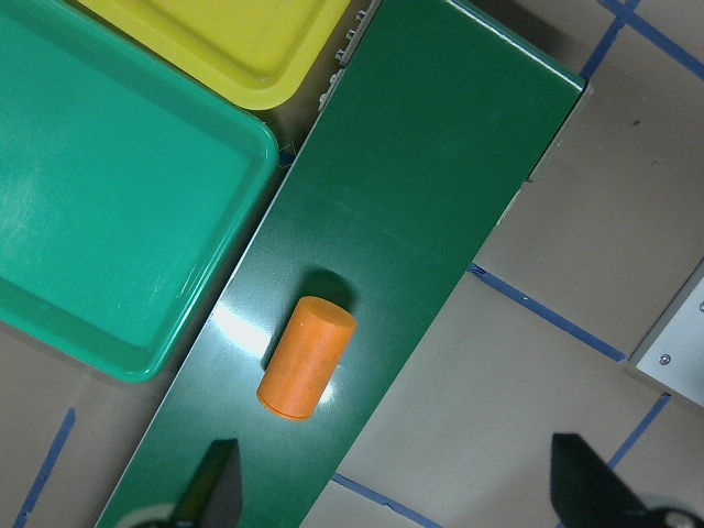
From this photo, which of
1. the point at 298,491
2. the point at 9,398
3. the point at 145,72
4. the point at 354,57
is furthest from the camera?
the point at 9,398

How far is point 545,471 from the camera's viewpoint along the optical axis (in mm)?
510

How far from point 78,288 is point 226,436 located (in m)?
0.182

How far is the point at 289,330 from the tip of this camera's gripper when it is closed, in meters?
0.220

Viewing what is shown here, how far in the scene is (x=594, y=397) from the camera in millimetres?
492

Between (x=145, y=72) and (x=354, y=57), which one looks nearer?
(x=354, y=57)

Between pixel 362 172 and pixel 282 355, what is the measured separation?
14.5 cm

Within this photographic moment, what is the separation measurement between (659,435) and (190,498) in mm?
531

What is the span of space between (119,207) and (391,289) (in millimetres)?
237

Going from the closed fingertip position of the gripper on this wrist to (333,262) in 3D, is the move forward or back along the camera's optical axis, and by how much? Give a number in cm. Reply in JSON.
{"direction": "forward", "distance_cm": 21.7}

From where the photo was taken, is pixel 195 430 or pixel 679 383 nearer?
pixel 195 430

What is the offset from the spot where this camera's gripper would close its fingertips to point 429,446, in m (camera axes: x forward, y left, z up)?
(0.336, -0.061, -0.119)

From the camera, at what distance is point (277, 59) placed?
40.4cm

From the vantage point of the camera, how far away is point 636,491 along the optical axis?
521 millimetres

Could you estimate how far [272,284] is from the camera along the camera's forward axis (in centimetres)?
38.0

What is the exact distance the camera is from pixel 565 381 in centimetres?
48.6

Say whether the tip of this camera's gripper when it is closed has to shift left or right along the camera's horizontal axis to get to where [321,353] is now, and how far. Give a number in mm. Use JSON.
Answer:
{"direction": "left", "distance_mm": 35}

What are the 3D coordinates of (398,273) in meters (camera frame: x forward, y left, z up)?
(0.379, -0.033, -0.007)

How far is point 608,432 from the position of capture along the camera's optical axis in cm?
50.2

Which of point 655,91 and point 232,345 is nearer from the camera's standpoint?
point 232,345

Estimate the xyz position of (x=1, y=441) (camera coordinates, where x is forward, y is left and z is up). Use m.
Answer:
(0.477, 0.331, -0.167)

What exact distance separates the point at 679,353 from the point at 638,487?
0.506ft

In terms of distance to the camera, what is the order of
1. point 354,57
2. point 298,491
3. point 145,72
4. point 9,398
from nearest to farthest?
point 354,57, point 145,72, point 298,491, point 9,398

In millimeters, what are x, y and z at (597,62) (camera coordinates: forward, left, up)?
(416, -198, 165)

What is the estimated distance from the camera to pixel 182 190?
0.426 metres

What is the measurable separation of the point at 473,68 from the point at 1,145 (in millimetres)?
372

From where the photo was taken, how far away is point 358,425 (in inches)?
16.05
